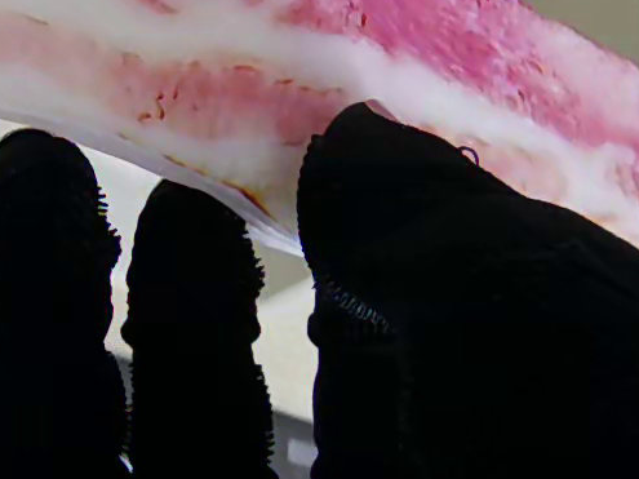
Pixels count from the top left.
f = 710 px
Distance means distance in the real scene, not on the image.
range the spot at pixel [529, 159] to the spot at pixel [192, 133]: 6 cm
distance camera to the spot at pixel [554, 67]: 13 cm
depth reading for the spot at pixel [529, 159]: 12 cm
distance from camera to the spot at pixel [559, 119]: 13 cm
